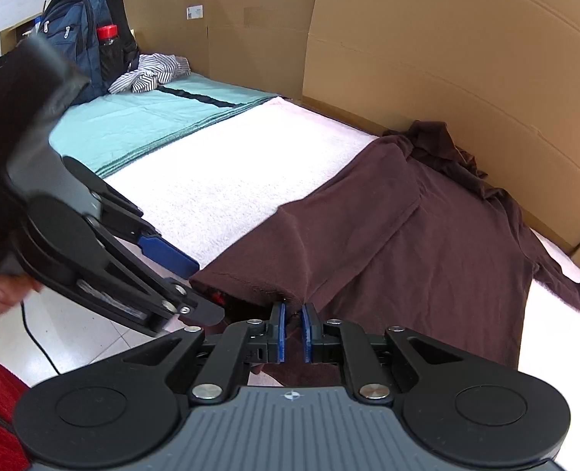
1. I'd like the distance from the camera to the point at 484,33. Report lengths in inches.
Close to 10.4 inches.
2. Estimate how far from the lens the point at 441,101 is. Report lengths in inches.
Roughly 14.5 inches.
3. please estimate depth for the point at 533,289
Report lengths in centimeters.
Estimated at 27.3 centimeters.
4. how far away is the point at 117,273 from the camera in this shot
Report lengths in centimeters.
11.2 centimeters.
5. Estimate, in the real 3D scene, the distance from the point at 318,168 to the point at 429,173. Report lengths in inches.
My estimate is 7.1 inches.
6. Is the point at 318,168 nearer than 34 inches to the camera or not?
yes
